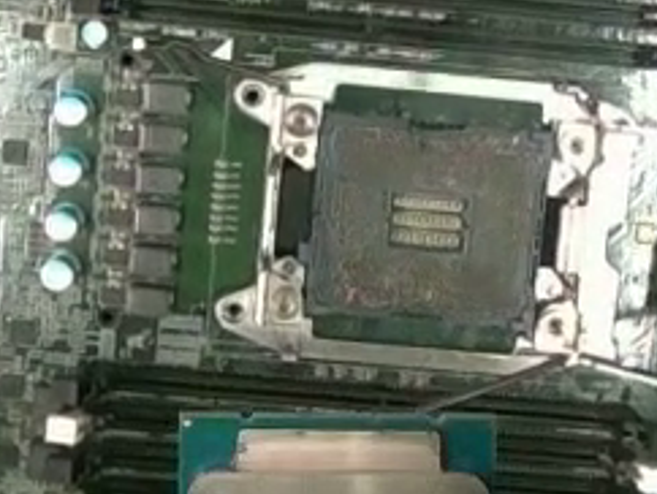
The camera sees the empty cpu socket at a depth of 27.6 cm.
The width of the empty cpu socket is 5.9 cm.
